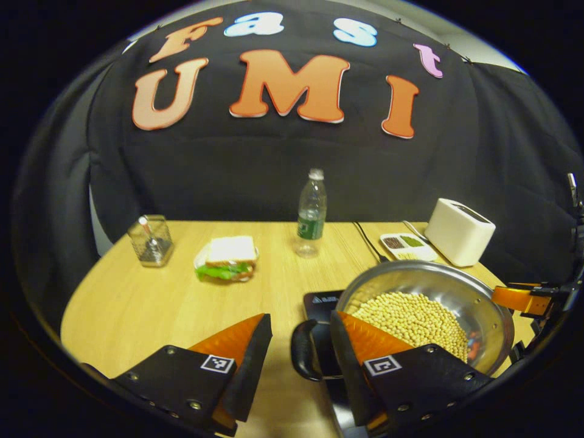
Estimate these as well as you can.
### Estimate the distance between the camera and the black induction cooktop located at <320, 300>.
0.264 m

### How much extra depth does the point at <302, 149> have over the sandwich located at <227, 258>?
0.209 m

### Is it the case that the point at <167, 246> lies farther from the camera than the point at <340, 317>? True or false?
true

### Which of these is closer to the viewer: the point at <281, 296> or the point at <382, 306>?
the point at <382, 306>

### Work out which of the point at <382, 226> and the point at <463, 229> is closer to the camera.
the point at <463, 229>

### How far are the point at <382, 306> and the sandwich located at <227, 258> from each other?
0.297 m

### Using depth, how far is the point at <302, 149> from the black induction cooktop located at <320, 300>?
0.496 m

